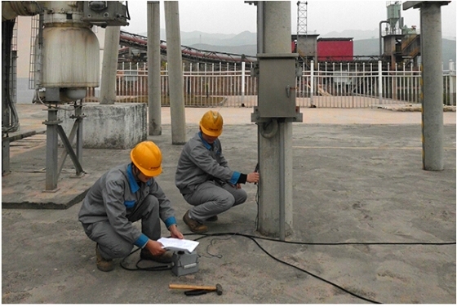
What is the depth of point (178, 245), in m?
3.576
